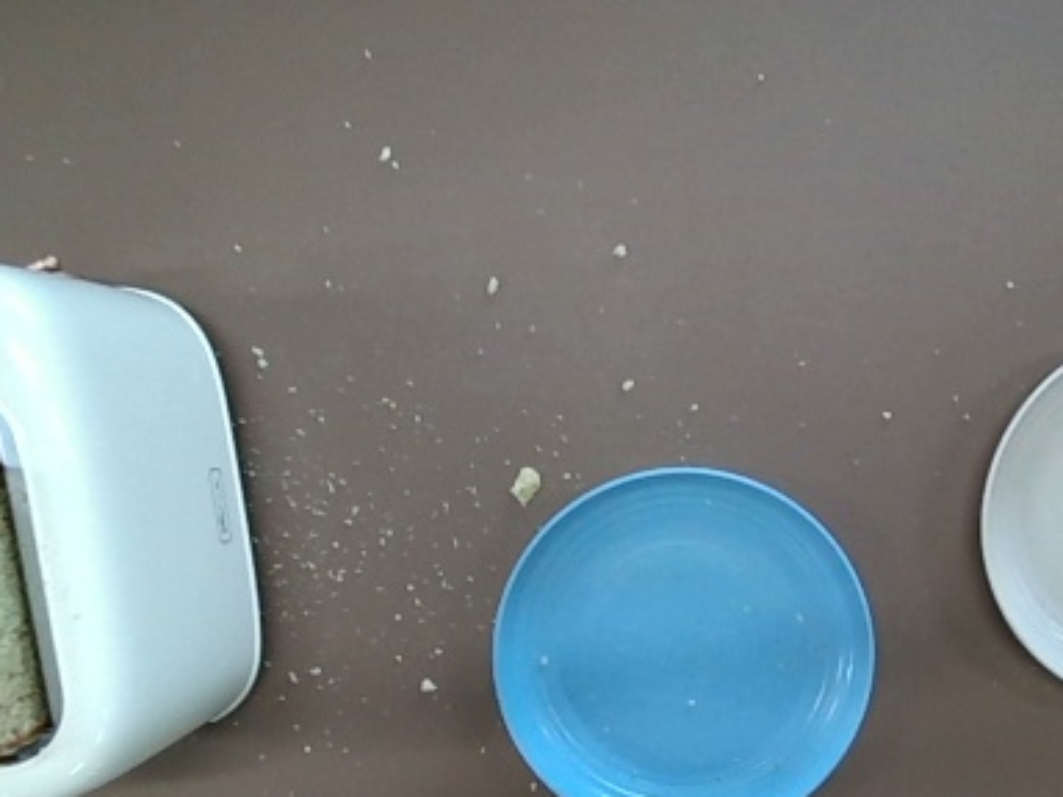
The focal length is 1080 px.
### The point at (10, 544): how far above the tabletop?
Approximately 15.8 cm.

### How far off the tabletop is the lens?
Approximately 56.8 cm.

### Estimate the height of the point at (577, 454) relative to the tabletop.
Approximately 0.0 cm.

